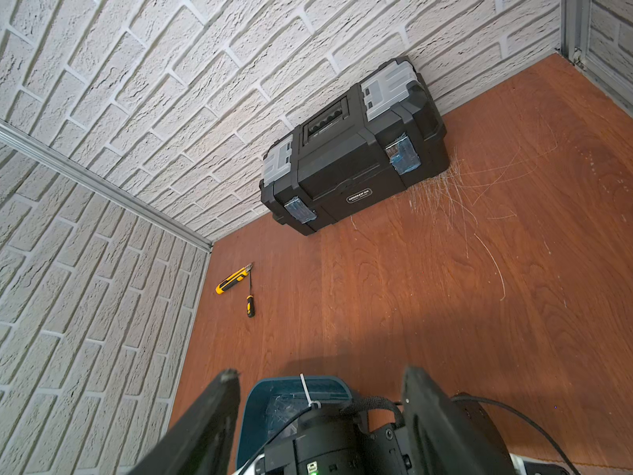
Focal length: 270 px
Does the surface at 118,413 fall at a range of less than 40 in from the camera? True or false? True
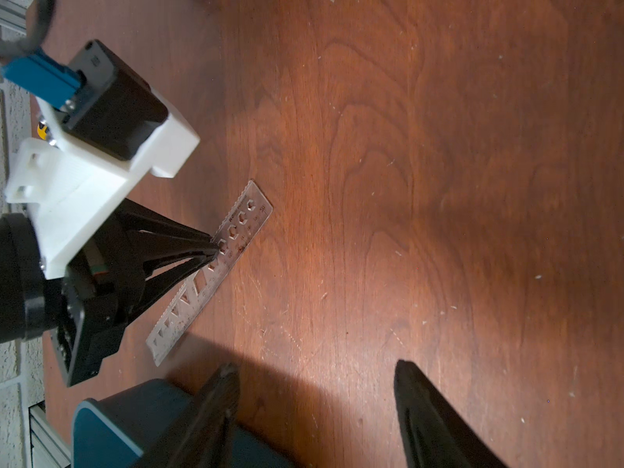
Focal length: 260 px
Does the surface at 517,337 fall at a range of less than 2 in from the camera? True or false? False
